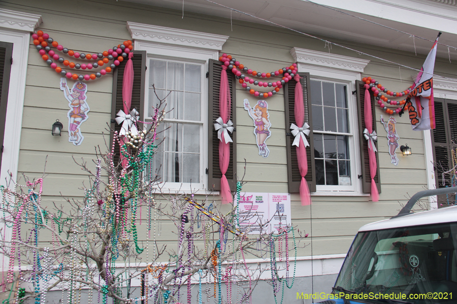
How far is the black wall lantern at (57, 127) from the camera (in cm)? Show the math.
Edges: (58, 119), (56, 135)
Physical size ≈ 22.4 cm
Apparent size = √((58 - 56)² + (135 - 119)²) = 16 px
Focal length ≈ 330 px
Depth = focal length × physical size / apparent size = 330 × 22.4 / 16 = 462.0 cm
